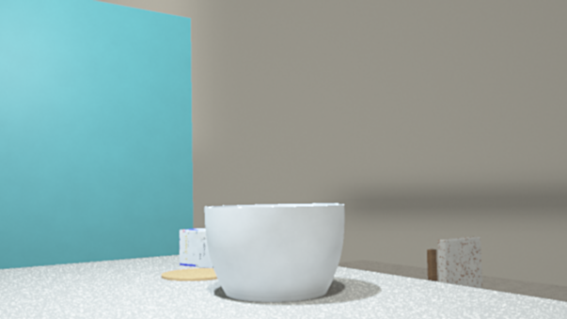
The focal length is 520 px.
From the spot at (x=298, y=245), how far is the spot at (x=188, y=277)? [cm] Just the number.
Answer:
23.5
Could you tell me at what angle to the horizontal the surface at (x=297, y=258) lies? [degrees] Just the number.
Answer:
78
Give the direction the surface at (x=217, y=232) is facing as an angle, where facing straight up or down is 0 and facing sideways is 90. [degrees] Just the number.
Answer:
86
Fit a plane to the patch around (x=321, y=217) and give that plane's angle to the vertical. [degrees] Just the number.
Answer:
1
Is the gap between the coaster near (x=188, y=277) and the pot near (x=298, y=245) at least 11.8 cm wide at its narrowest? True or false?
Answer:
false
